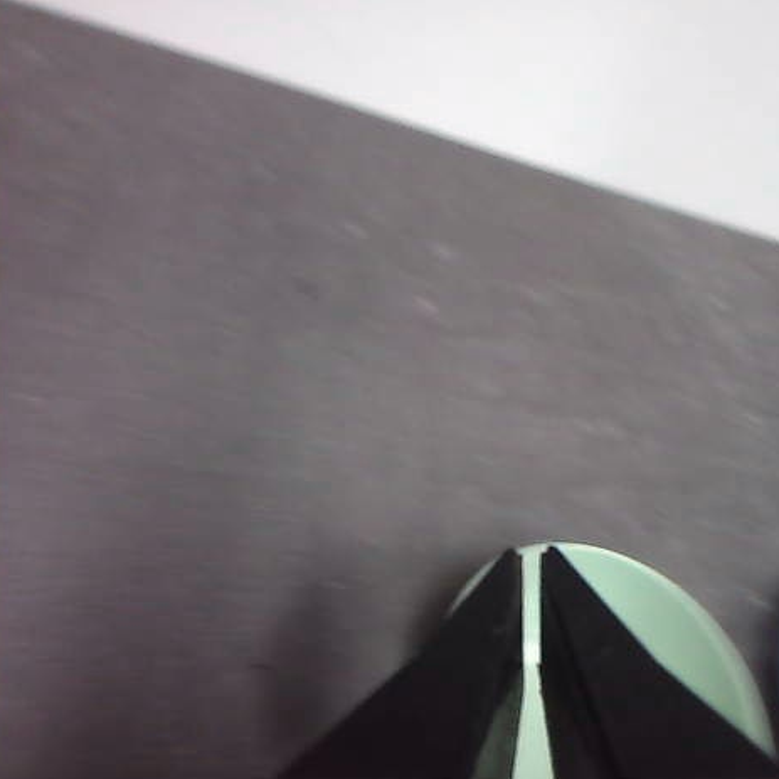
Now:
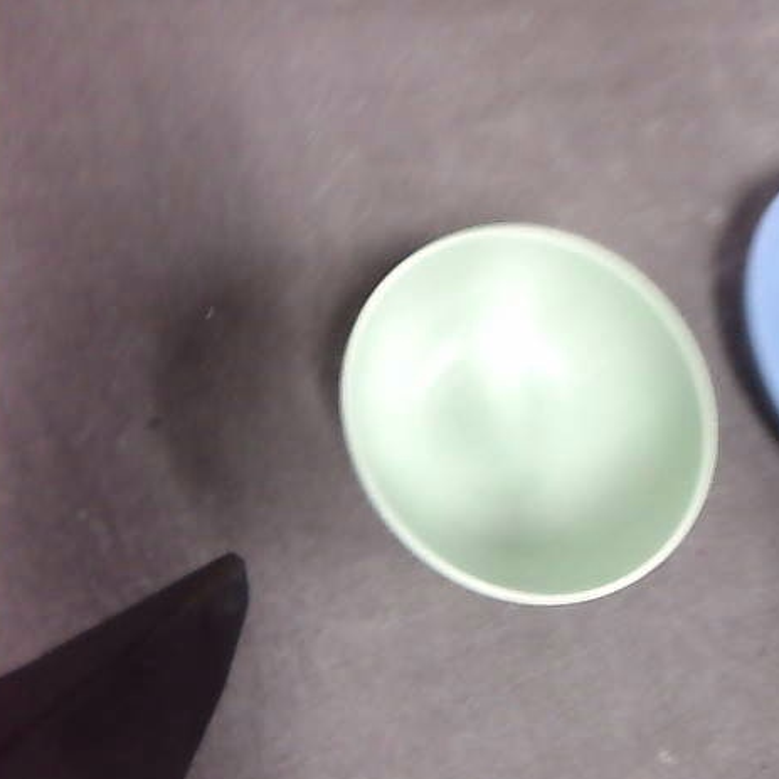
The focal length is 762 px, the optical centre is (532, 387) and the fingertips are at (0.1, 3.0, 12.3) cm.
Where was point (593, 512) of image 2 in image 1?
out of view
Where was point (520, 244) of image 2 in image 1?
[618, 566]
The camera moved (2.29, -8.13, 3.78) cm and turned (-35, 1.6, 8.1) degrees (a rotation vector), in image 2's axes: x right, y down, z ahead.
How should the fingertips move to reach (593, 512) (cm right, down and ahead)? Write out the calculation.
In image 1: out of view, so can't triangulate
Depth by eye ≈ 29.3 cm
Right of the camera = (x - centre x) · depth / focal length = (593 - 532) · 29.3 / 762 = 2.3 cm
Down from the camera = (y - centre y) · depth / focal length = (512 - 387) · 29.3 / 762 = 4.8 cm
Offset = (right, down, depth) - fingertips = (2.3, 4.8, 29.3) - (0.1, 3.0, 12.3) = (2.2, 1.8, 17.0) cm
If I closed now, would that point be between the fingertips? no
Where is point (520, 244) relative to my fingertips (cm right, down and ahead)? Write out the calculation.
In image 1: (618, 566)
Lens distortion: small
Without the rotation = (618, 566) rotated by (35, -1.6, -8.1) degrees = (590, 71)
Shift in y = 71 - 244 = -173 px
Pixels from centre = 71 - 387 = -316 px
Depth = (focal length · move down - pixels from centre · move ahead) / shift = (762 · (-8.13) - (-316) · 3.78) / (-173) = (-6195.06 - (-1194.48)) / (-173) = -5000.58 / (-173) = 28.9 cm
Right of the camera = (x - centre x) · depth / focal length = (520 - 532) · 28.9 / 762 = -0.5 cm
Down from the camera = (y - centre y) · depth / focal length = (244 - 387) · 28.9 / 762 = -5.4 cm
Offset = (right, down, depth) - fingertips = (-0.5, -5.4, 28.9) - (0.1, 3.0, 12.3) = (-0.6, -8.4, 16.6) cm
If I closed now, would that point be between the fingertips? no
